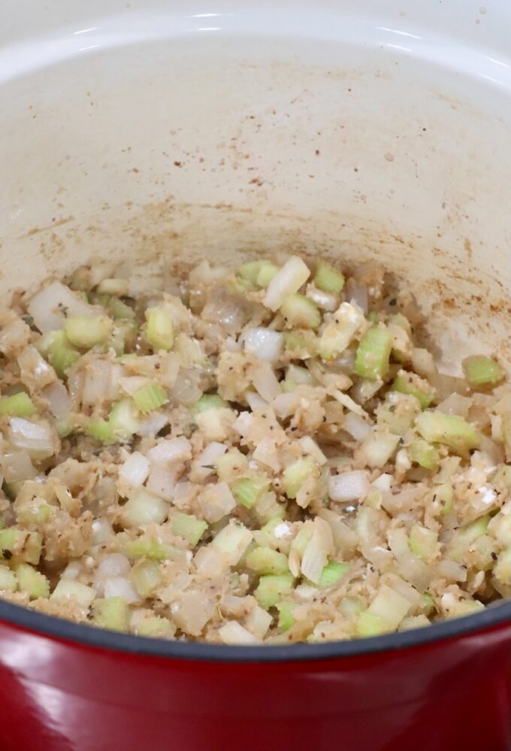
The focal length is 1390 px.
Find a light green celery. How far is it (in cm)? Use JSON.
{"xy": [448, 431], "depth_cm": 39.2}
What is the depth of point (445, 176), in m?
0.39
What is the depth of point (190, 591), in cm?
36.3
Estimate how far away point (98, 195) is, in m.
0.41
